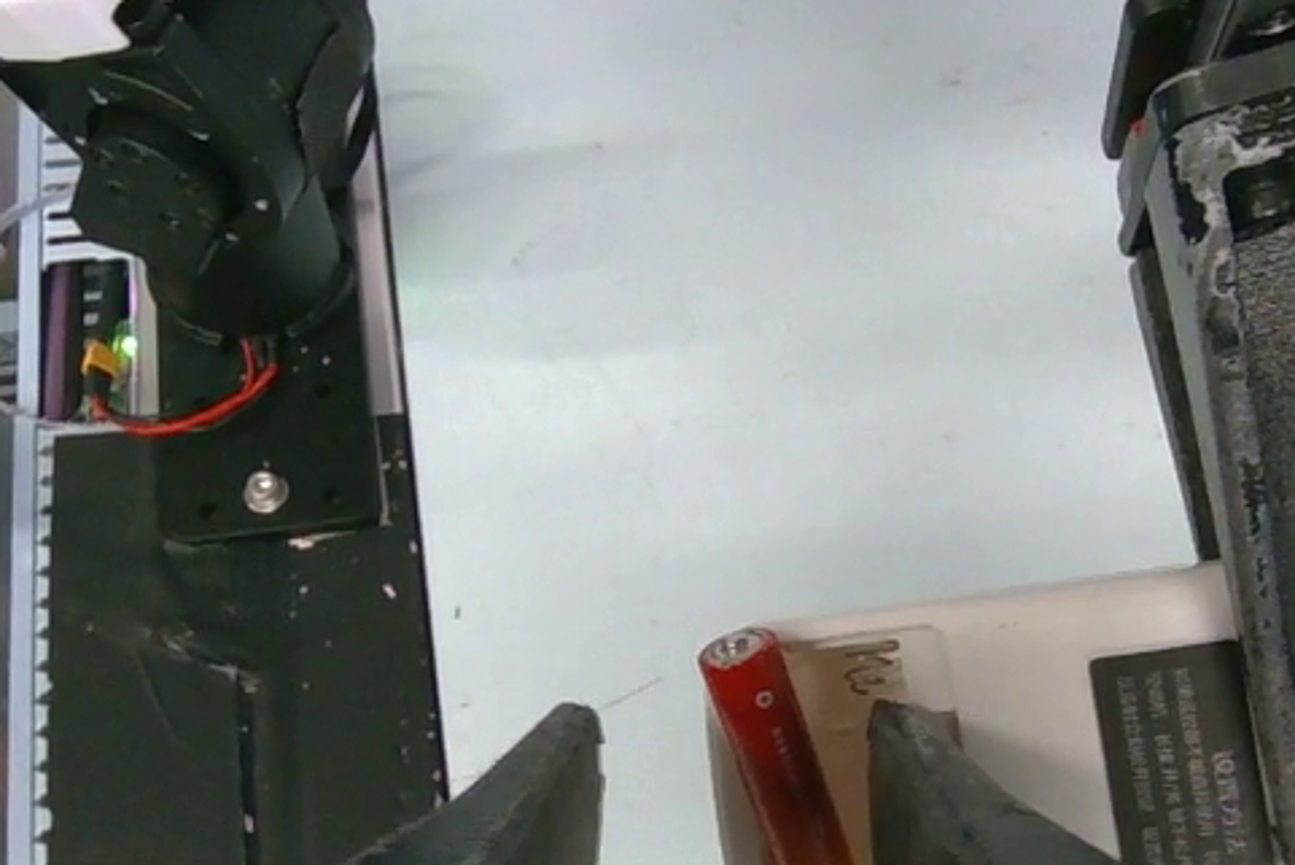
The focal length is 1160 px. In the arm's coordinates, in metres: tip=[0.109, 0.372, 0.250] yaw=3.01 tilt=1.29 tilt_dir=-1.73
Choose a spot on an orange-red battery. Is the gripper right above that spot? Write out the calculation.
Orange-red battery: pixel (749, 680)
Where the gripper would land: (735, 725)
Error right in the picture ~ 0.001 m
Error up in the picture ~ 0.003 m
Picture right, in the arm's axes = (cos(yaw), sin(yaw)) = (cos(3.01), sin(3.01)) = (-0.991, 0.131)
Picture up, in the arm's axes = (-sin(yaw), cos(yaw)) = (-0.131, -0.991)
Move = error right * picture right + error up * picture up = 0.001 * (-0.991, 0.131) + 0.003 * (-0.131, -0.991) = (-0.001, -0.003) m
New position = tip + move = (0.109, 0.372) + (-0.001, -0.003) = (0.108, 0.369) m
Length of the move = sqrt((-0.001)**2 + (-0.003)**2) = 0.003 m
Lined up (within 0.02 m)? 0.003 < 0.02, so yes
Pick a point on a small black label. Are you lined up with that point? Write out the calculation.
Small black label: pixel (1169, 693)
Where the gripper would land: (735, 725)
Error right in the picture ~ 0.049 m
Error up in the picture ~ -0.001 m
Picture right, in the arm's axes = (cos(yaw), sin(yaw)) = (cos(3.01), sin(3.01)) = (-0.991, 0.131)
Picture up, in the arm's axes = (-sin(yaw), cos(yaw)) = (-0.131, -0.991)
Move = error right * picture right + error up * picture up = 0.049 * (-0.991, 0.131) + (-0.001) * (-0.131, -0.991) = (-0.048, 0.007) m
New position = tip + move = (0.109, 0.372) + (-0.048, 0.007) = (0.061, 0.379) m
Length of the move = sqrt((-0.048)**2 + 0.007**2) = 0.049 m
Lined up (within 0.02 m)? 0.049 >= 0.02, so no
